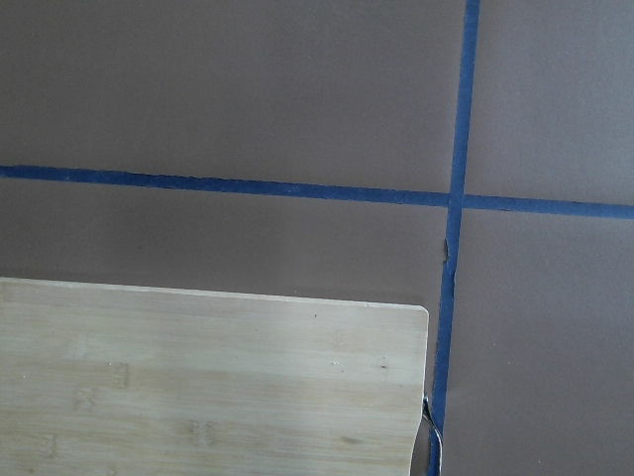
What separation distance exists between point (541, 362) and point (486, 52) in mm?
237

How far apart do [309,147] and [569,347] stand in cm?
24.8

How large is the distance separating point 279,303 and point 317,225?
6.4 cm

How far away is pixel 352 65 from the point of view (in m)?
0.341

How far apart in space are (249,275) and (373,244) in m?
0.097

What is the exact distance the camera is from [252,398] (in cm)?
33.4

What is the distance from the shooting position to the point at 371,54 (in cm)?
34.0

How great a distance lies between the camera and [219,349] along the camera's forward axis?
33.4cm

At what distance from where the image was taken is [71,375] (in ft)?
1.092

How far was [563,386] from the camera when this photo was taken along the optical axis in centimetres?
34.9

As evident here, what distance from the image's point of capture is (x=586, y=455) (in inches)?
13.80

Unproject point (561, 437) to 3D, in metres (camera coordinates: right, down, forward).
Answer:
(0.186, 0.154, 0.350)

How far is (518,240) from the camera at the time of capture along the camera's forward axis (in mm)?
345

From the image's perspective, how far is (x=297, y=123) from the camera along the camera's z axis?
0.342 meters

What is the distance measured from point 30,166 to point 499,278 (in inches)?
14.31

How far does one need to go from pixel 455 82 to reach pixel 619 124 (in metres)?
0.127

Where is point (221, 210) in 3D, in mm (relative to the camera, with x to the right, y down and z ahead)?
(-73, -19, 344)

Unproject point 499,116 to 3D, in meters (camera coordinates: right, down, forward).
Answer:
(0.135, -0.089, 0.341)
